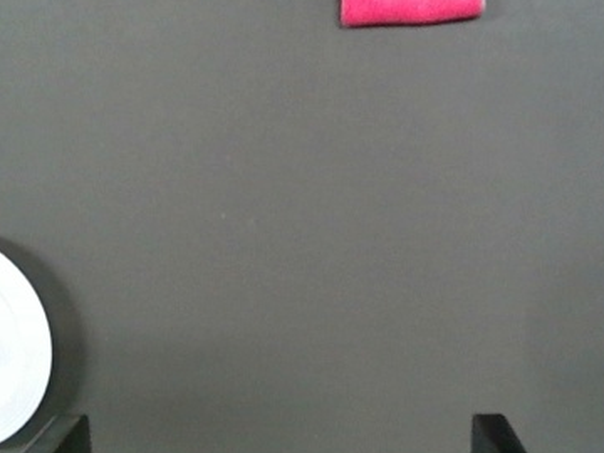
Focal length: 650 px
Input: Find the distance between the point at (264, 202) and the camera. Give it in centimeters. Reply in plain English.
Output: The range from the camera to the point at (264, 202) is 59.4cm.
Input: For the log: distance between the point at (338, 213) and the point at (198, 0), in centimeters? Reply in plain English.
Output: The distance from the point at (338, 213) to the point at (198, 0) is 22.6cm.
Input: Is the point at (198, 0) less than 25cm from the camera? Write 1 for yes and 0 for no.
Output: 0
